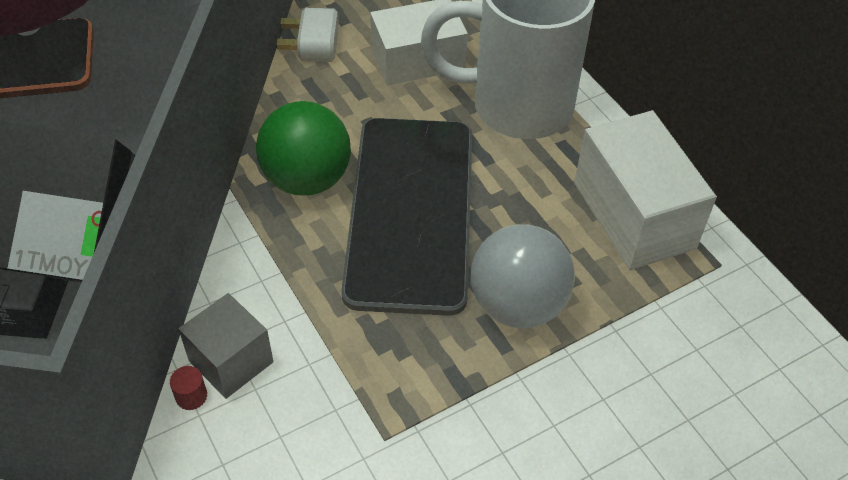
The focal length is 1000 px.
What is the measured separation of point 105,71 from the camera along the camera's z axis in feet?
2.22

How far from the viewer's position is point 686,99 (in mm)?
1129

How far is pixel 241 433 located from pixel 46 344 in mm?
122

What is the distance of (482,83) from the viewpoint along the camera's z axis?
63.8 centimetres

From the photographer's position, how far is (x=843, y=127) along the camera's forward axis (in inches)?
36.73

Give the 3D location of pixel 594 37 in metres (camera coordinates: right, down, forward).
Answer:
(0.213, -0.253, 1.247)

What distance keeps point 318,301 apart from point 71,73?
0.25 metres

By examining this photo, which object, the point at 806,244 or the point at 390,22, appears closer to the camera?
the point at 390,22

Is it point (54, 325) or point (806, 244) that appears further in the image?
point (806, 244)

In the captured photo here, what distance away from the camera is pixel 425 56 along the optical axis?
25.13 inches

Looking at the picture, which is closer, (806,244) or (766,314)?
(766,314)

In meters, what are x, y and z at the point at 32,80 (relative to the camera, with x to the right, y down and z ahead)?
(-0.258, -0.105, 0.659)

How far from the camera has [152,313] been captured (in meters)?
0.50

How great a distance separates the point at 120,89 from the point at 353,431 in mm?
298

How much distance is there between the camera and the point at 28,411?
432 mm

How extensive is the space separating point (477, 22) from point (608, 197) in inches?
7.96

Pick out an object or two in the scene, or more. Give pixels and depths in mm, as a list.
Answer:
- block (405,41): 657 mm
- cube (227,345): 513 mm

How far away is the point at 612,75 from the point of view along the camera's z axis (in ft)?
4.08
